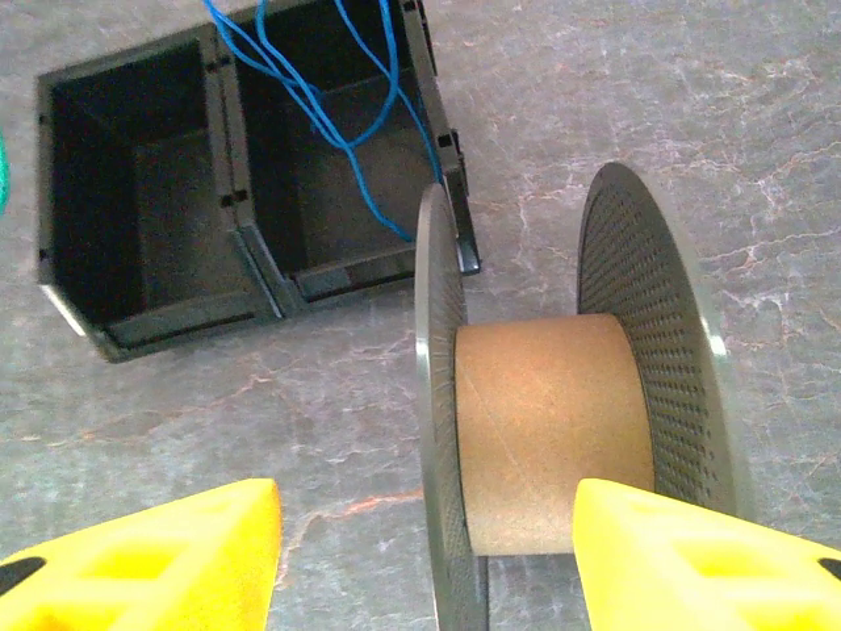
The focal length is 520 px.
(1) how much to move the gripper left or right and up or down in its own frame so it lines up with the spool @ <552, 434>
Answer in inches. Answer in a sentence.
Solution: To line the gripper up with the spool @ <552, 434> in its own frame, it should move 1 in right and 1 in down.
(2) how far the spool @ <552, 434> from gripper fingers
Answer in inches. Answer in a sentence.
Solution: Distance from the claw tips to the spool @ <552, 434> is estimated at 3 in.
